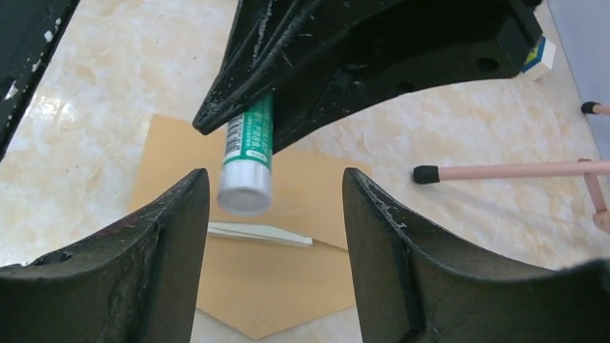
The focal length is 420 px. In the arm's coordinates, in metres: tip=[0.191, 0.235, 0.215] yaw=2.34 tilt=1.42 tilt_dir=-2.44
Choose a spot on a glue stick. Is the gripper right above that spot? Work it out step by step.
Glue stick: pixel (246, 187)
Spot straight below the gripper: (273, 182)
Error right in the image ≈ -0.011 m
Error up in the image ≈ -0.004 m
Image right, in the arm's axes = (cos(yaw), sin(yaw)) = (cos(2.34), sin(2.34)) = (-0.696, 0.718)
Image up, in the arm's axes = (-sin(yaw), cos(yaw)) = (-0.718, -0.696)
Move = error right × image right + error up × image up = -0.011 × (-0.696, 0.718) + (-0.004) × (-0.718, -0.696) = (0.011, -0.005) m
Target = tip + move = (0.191, 0.235) + (0.011, -0.005) = (0.202, 0.230) m
Length of the move = √(0.011² + (-0.005)²) = 0.012 m
Lined up (within 0.02 m)? 0.012 < 0.02, so yes
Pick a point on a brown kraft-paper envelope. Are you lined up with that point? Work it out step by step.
Brown kraft-paper envelope: pixel (274, 286)
Spot straight below the gripper: (273, 182)
Error right in the image ≈ 0.081 m
Error up in the image ≈ -0.001 m
Image right, in the arm's axes = (cos(yaw), sin(yaw)) = (cos(2.34), sin(2.34)) = (-0.696, 0.718)
Image up, in the arm's axes = (-sin(yaw), cos(yaw)) = (-0.718, -0.696)
Move = error right × image right + error up × image up = 0.081 × (-0.696, 0.718) + (-0.001) × (-0.718, -0.696) = (-0.056, 0.059) m
Target = tip + move = (0.191, 0.235) + (-0.056, 0.059) = (0.135, 0.294) m
Length of the move = √((-0.056)² + 0.059²) = 0.081 m
Lined up (within 0.02 m)? 0.081 ≥ 0.02, so no
